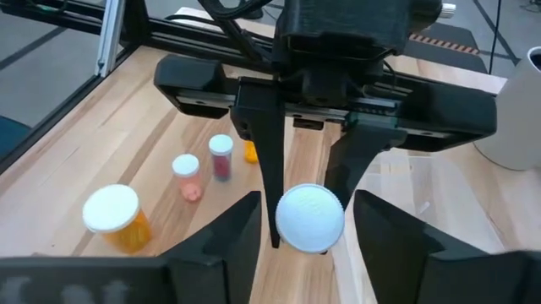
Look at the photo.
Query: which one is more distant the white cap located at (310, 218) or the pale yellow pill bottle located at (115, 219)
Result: pale yellow pill bottle
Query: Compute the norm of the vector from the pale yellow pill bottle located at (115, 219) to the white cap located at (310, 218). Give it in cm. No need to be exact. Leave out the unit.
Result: 20
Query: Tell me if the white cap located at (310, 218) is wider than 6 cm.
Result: no
